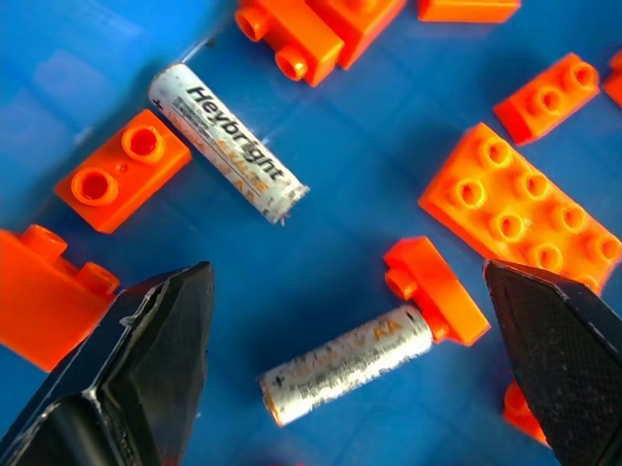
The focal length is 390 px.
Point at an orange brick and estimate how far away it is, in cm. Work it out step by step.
Position in the image: (436, 289)
Edge pixels: (394, 244), (470, 345)
Apparent size = √((470 − 394)² + (345 − 244)²) = 126 px
Real size ≈ 3.5 cm
Depth = focal length × real size / apparent size = 390 × 3.5 / 126 = 10.8 cm
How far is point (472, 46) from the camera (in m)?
0.129
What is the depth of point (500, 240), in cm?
11.2
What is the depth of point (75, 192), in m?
0.091
